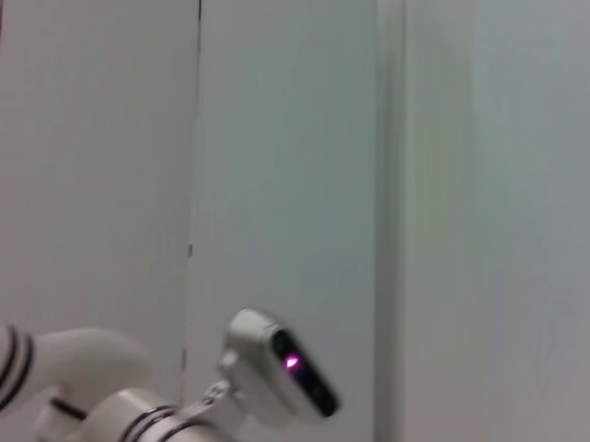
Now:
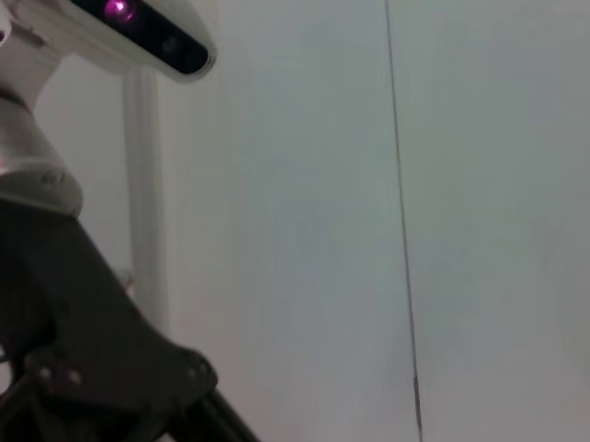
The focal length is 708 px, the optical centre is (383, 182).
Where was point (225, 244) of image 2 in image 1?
[469, 312]
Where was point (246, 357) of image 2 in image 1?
[489, 427]
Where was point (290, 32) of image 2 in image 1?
[549, 114]
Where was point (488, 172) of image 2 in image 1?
out of view
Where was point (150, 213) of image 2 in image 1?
[394, 278]
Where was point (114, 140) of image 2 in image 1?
[366, 208]
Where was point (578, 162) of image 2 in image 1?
out of view
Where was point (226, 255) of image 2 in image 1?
[470, 323]
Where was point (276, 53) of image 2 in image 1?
[532, 133]
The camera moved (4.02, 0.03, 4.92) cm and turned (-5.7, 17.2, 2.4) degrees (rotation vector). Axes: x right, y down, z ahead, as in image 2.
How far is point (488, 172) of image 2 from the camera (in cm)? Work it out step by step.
Same point in image 1: out of view, so can't triangulate
Depth by eye ≈ 52.2 cm
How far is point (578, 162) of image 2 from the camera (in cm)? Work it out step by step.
Same point in image 1: out of view, so can't triangulate
Depth by eye ≈ 45.2 cm
